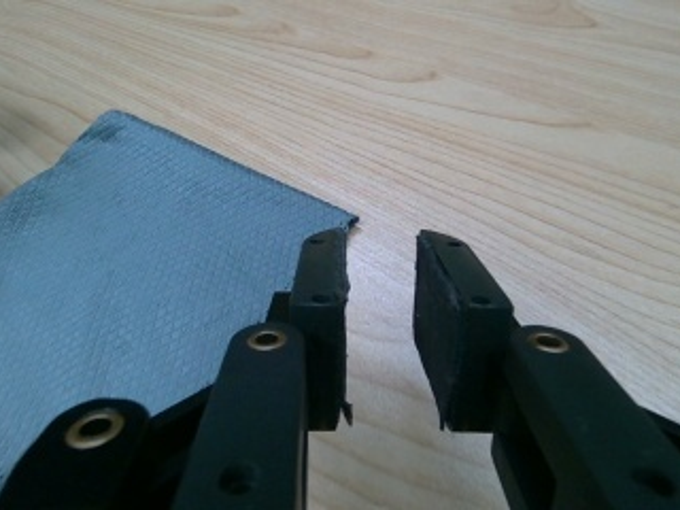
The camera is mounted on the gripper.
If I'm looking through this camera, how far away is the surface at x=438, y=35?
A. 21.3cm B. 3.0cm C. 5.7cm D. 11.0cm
A. 21.3cm
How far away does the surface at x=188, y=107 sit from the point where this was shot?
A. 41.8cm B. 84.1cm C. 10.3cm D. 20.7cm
D. 20.7cm
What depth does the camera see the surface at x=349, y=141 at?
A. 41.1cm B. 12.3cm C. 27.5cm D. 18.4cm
D. 18.4cm
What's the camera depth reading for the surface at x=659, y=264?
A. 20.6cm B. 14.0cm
B. 14.0cm
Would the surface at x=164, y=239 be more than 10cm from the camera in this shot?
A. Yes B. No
A. Yes
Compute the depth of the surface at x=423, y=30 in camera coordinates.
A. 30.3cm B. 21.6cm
B. 21.6cm
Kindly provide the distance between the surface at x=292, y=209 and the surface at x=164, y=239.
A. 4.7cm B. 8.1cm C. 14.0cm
A. 4.7cm
